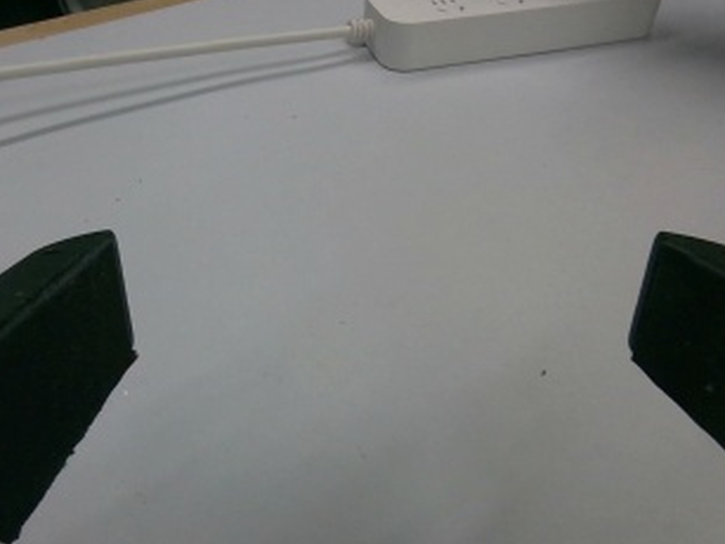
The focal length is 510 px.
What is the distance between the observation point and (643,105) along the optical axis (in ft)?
1.001

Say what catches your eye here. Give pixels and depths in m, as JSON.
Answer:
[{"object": "strip", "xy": [513, 22], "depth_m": 0.330}]

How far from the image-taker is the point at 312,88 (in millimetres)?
319

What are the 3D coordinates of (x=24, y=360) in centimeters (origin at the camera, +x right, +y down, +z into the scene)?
(-4.3, 1.1, 6.3)

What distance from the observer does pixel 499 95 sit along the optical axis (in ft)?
1.027

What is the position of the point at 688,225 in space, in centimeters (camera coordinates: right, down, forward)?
(14.3, -2.0, 22.9)

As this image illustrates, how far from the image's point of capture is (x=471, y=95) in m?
0.313

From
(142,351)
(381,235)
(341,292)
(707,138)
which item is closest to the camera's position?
(142,351)

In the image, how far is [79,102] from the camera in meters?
0.305

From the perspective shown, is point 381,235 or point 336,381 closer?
point 336,381

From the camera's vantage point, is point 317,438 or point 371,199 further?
point 371,199

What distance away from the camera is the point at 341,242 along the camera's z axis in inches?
8.62

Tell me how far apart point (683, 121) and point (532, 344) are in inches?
7.74

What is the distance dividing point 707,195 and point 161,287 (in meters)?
0.249

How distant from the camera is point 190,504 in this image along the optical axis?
5.54 inches

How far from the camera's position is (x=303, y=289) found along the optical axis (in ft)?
0.654

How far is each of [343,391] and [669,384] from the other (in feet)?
0.334

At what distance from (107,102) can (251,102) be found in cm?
8.9
